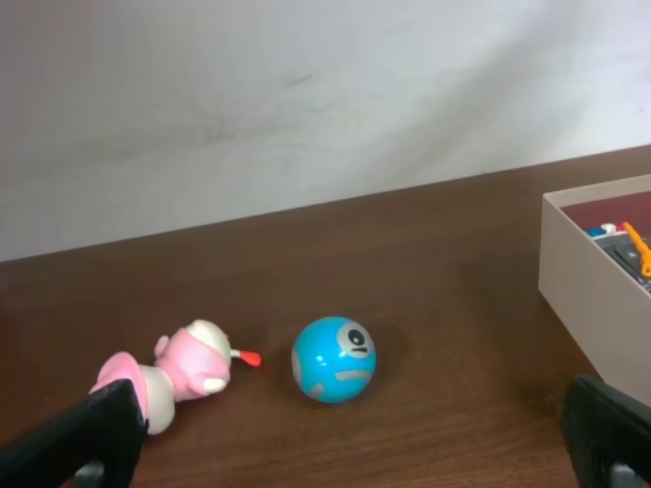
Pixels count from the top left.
Assuming grippers parked at each side edge of the image and the closer one picks things up, will the left gripper pick up the pig at 172,376? Answer: yes
If the robot was trying to centre the pig at 172,376, did its aim overshoot to the right? Answer: yes
